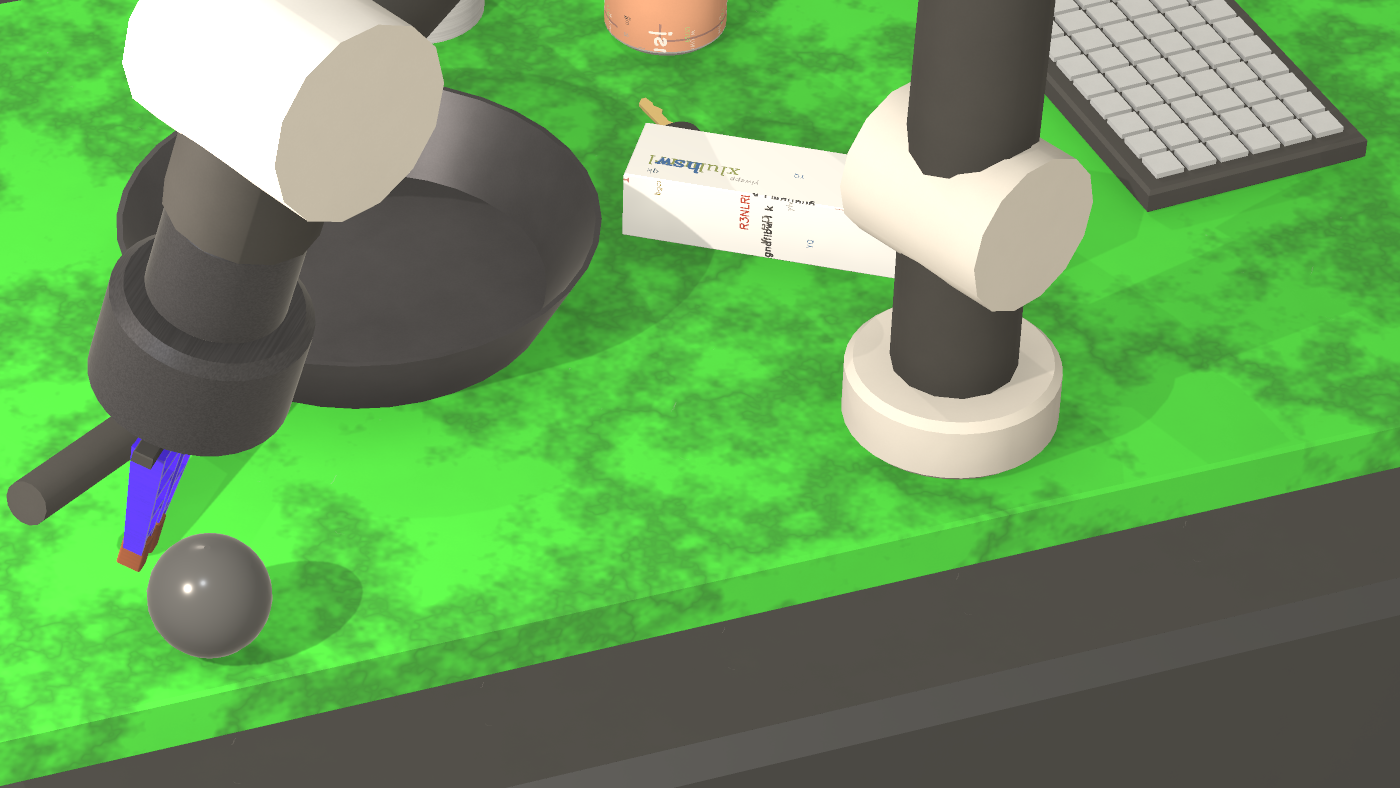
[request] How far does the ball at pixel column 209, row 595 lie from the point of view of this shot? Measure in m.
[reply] 2.16 meters
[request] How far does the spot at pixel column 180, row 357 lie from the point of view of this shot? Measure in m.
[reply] 1.83 meters
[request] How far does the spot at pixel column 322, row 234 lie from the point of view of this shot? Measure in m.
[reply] 2.45 meters
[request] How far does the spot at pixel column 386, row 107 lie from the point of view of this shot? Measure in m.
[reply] 1.76 meters
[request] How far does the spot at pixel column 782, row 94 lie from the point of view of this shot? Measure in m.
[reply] 2.57 meters
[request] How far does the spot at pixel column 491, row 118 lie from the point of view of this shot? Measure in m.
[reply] 2.47 meters
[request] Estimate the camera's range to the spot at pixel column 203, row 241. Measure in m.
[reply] 1.80 meters
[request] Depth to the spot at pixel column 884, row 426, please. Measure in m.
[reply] 2.31 meters
